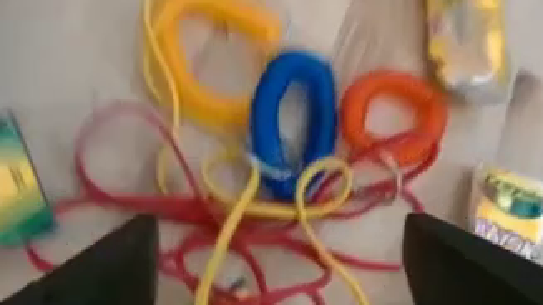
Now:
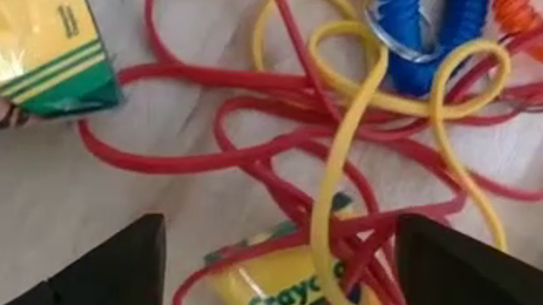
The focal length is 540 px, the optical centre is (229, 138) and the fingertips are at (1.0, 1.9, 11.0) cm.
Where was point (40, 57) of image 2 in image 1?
out of view
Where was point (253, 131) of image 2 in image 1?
[166, 239]
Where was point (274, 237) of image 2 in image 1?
out of view
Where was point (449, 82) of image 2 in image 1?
[308, 191]
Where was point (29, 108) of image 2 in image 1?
out of view
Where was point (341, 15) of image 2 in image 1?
[225, 146]
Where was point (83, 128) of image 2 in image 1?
[28, 248]
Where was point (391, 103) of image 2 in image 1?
[264, 211]
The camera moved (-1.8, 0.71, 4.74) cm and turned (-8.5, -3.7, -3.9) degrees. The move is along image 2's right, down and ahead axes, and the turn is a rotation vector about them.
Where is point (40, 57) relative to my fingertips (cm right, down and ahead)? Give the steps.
Match in image 1: out of view, so can't triangulate
Depth by eye ~ 9.8 cm
Right of the camera = (x - centre x) * depth / focal length = (40 - 229) * 9.8 / 540 = -3.4 cm
Down from the camera = (y - centre y) * depth / focal length = (57 - 138) * 9.8 / 540 = -1.5 cm
From the fingertips = (right, down, depth) - fingertips = (-3.4, -1.5, 9.8) - (1.0, 1.9, 11.0) = (-4.4, -3.4, -1.2) cm
Between the fingers? no
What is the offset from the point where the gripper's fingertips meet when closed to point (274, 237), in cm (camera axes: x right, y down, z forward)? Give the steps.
Match in image 1: out of view, so can't triangulate
Depth by eye ~ 11.8 cm
Right of the camera = (x - centre x) * depth / focal length = (274 - 229) * 11.8 / 540 = 1.0 cm
Down from the camera = (y - centre y) * depth / focal length = (237 - 138) * 11.8 / 540 = 2.2 cm
From the fingertips = (right, down, depth) - fingertips = (1.0, 2.2, 11.8) - (1.0, 1.9, 11.0) = (0.0, 0.3, 0.8) cm
Between the fingers? maybe
